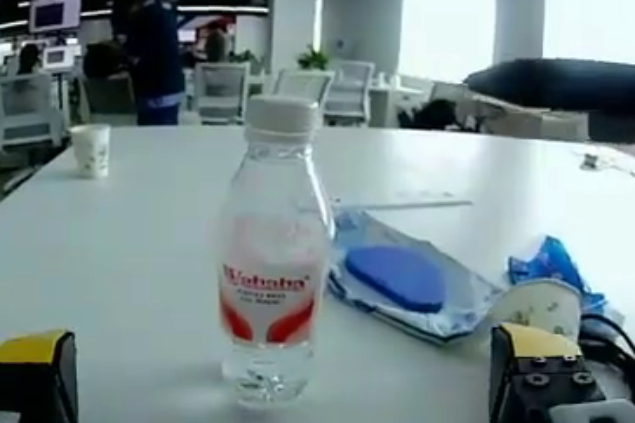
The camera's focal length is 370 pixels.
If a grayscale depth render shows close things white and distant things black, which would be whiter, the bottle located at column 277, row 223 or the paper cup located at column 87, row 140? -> the bottle
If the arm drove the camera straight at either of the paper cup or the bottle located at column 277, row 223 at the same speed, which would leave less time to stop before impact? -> the bottle
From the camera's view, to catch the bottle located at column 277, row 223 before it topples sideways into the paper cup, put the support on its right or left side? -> left
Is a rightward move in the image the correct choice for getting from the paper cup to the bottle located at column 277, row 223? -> yes
